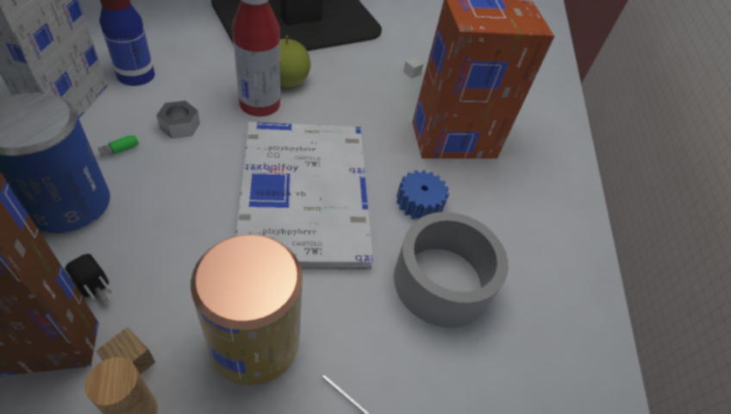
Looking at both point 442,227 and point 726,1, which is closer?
point 442,227

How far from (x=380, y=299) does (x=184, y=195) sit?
22.7 centimetres

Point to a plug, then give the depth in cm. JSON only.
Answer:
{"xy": [119, 146], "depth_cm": 52.1}

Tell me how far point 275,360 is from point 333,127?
0.297m

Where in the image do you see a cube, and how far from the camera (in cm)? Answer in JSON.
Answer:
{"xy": [413, 67], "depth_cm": 66.7}

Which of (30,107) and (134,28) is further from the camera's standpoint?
(134,28)

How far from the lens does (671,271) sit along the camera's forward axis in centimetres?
62.8

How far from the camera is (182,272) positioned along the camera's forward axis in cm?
44.9

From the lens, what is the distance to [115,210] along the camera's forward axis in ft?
1.582

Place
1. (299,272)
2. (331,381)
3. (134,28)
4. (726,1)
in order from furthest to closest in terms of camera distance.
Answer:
(726,1) > (134,28) > (331,381) > (299,272)

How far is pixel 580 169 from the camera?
1.984 ft

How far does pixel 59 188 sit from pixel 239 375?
0.724 ft

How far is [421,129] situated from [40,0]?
401 mm

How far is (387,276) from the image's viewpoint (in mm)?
474

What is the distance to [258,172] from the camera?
518 millimetres

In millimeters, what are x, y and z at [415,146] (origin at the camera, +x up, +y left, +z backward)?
(73, -61, -594)

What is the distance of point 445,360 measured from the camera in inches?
16.83

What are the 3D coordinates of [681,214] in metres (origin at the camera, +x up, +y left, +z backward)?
(-0.009, -0.406, -0.632)

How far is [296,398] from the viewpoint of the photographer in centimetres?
39.2
